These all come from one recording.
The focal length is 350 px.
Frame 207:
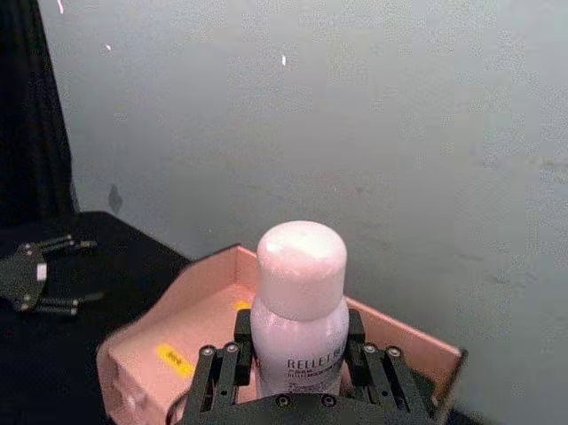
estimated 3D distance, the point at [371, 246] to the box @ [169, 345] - 25.3 centimeters
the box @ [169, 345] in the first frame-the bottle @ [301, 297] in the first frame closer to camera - the bottle
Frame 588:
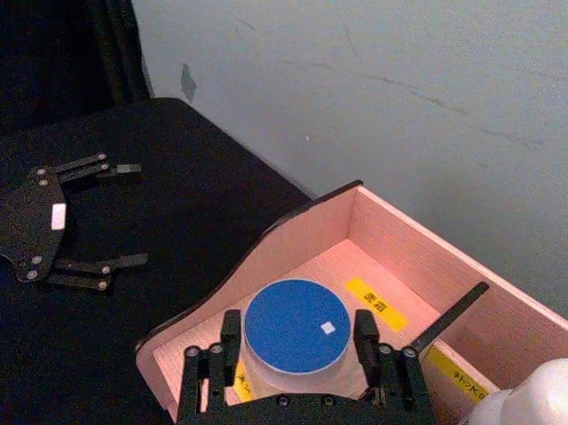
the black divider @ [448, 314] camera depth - 18.5 centimeters
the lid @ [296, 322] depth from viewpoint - 15.3 centimeters
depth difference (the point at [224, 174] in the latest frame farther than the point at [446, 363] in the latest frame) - 33.4 centimeters
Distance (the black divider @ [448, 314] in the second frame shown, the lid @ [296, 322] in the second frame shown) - 8.9 centimeters
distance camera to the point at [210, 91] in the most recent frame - 59.1 centimeters
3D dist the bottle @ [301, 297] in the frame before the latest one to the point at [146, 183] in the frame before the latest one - 66.2 centimeters
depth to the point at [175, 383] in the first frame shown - 30.8 centimeters
